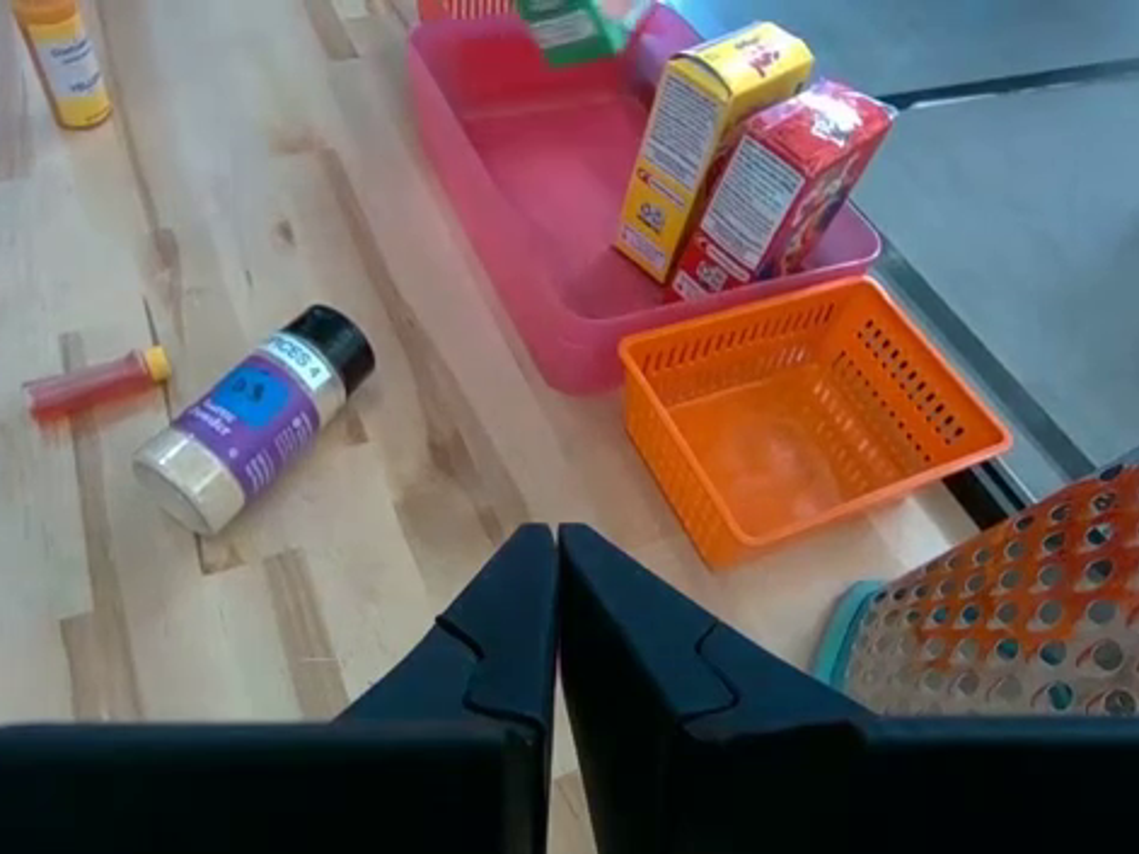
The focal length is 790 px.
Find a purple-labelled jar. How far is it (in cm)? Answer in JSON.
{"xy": [206, 468], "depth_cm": 31.7}
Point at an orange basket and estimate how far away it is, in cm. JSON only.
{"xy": [804, 412], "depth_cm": 42.2}
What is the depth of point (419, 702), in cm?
6.0
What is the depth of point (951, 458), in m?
0.369
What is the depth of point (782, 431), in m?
0.413
